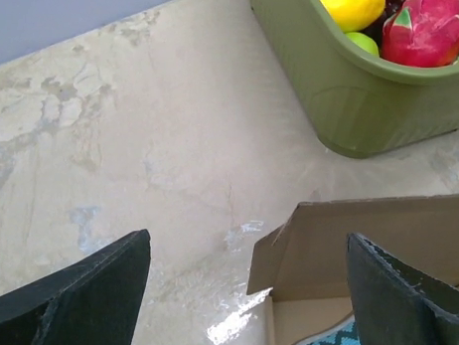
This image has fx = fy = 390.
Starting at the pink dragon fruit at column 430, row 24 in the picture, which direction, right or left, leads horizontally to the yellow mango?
Left
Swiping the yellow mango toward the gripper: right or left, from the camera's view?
Left
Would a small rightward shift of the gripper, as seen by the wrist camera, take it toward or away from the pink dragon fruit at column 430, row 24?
Toward
